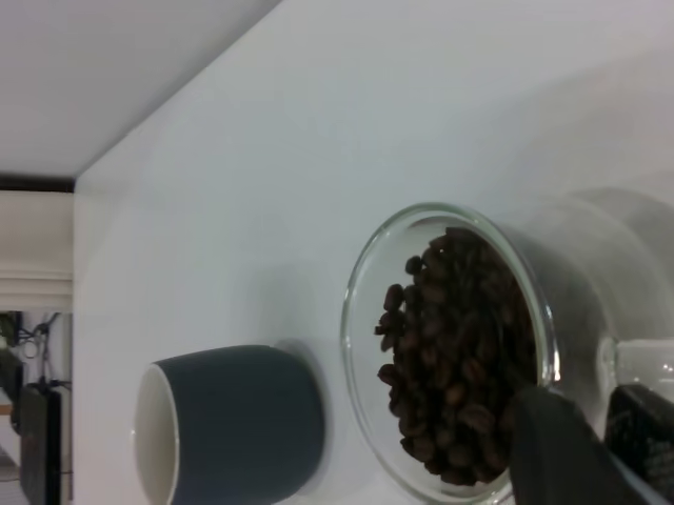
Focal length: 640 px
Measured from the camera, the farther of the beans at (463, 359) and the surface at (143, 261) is the surface at (143, 261).
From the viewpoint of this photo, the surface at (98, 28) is 47.7 centimeters away.
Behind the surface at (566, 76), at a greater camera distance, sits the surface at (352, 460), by 11.0 centimeters.
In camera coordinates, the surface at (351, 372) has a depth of 23.8 centimeters.
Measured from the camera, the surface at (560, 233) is 24.4 centimeters away.
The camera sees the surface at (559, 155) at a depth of 24.5 centimeters.
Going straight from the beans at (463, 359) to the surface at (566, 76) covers 12.1 centimeters.
